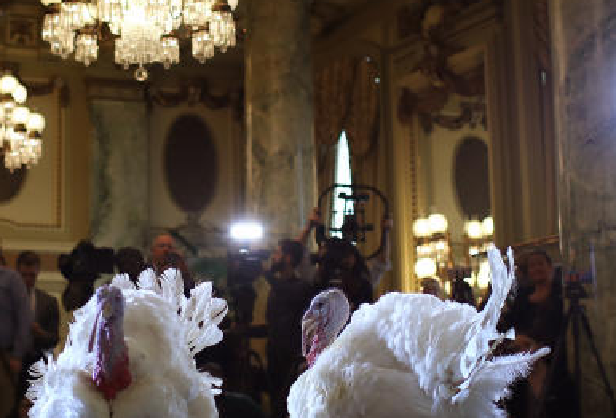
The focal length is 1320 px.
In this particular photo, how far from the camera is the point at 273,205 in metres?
11.8

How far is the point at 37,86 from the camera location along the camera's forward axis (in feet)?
50.9

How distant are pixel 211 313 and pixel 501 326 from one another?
458 centimetres

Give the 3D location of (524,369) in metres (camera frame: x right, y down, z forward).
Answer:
(0.63, 0.46, 3.98)

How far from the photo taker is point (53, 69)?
1562 centimetres

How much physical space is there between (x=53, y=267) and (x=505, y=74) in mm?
5820

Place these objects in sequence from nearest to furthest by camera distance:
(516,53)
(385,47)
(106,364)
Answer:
(106,364), (516,53), (385,47)

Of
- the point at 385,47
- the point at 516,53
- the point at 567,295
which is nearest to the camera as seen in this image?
the point at 567,295

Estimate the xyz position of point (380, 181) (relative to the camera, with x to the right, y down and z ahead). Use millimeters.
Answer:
(793, -313, 14664)

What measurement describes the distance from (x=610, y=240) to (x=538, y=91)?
4.16 m

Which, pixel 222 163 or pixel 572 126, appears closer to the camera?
pixel 572 126

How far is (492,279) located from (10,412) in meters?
4.46

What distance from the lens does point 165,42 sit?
29.5 ft

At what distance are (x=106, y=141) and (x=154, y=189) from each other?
0.88m

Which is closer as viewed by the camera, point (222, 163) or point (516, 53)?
point (516, 53)

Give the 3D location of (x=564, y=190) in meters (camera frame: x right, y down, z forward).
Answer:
(1.59, -0.12, 8.38)

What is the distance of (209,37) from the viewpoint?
9224mm

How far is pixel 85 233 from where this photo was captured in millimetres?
15637

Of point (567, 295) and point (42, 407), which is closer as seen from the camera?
point (42, 407)

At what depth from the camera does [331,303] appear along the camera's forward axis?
13.9 feet

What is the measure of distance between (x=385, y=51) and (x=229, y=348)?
271 inches

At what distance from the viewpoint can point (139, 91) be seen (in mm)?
16049

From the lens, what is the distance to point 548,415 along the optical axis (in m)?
8.21
